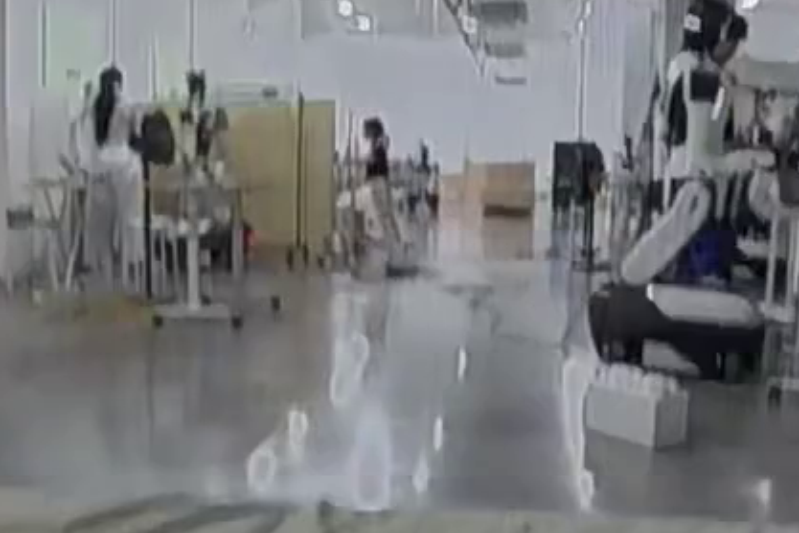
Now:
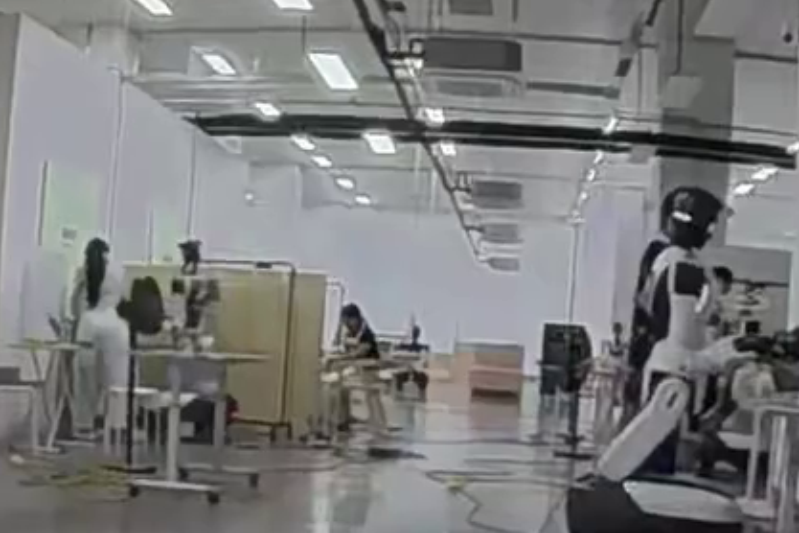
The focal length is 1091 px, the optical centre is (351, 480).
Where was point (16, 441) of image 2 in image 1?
[34, 281]
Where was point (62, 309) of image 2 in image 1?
[72, 147]
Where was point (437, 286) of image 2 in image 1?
[445, 106]
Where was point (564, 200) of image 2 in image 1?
[569, 15]
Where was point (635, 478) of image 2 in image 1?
[656, 282]
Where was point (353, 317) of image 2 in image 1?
[374, 131]
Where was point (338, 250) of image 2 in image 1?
[341, 74]
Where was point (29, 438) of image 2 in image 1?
[47, 276]
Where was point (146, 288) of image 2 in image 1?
[155, 121]
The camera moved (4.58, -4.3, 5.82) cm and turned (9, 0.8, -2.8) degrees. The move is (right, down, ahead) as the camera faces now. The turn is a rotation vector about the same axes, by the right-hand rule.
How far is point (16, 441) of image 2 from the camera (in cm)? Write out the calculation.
Match in image 1: (34, 281)
Lens distortion: too large to triangulate
Estimated depth ≈ 682.1 cm
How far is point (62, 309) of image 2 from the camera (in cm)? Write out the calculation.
Match in image 1: (72, 147)
Lens distortion: too large to triangulate
Estimated depth ≈ 745.5 cm
